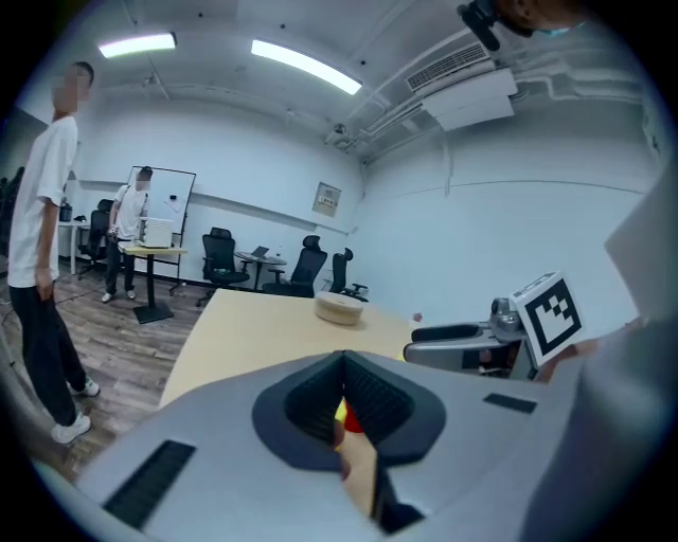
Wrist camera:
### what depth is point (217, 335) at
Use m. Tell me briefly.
0.35 metres, roughly.

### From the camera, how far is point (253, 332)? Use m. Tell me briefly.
0.42 metres from the camera.

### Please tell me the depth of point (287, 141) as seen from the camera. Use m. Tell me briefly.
It's 2.20 metres away.

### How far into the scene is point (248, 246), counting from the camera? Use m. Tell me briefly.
Depth: 2.42 metres.

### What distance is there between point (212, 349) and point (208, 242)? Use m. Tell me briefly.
It's about 2.32 metres.

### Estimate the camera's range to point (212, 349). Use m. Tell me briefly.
About 0.29 metres.

